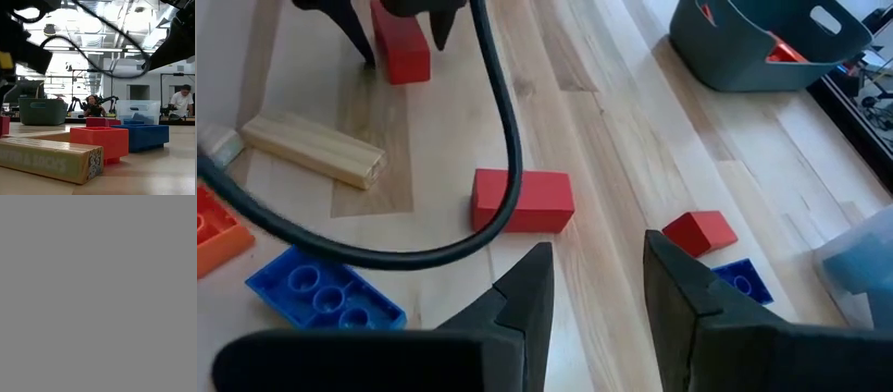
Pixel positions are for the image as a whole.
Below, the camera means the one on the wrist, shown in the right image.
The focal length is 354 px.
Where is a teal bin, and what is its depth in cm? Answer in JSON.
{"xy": [762, 49], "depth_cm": 33.4}
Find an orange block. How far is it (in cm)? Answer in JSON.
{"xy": [217, 233], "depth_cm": 16.9}
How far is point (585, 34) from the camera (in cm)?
38.3
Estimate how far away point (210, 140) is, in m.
0.194
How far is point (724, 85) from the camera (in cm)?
38.2
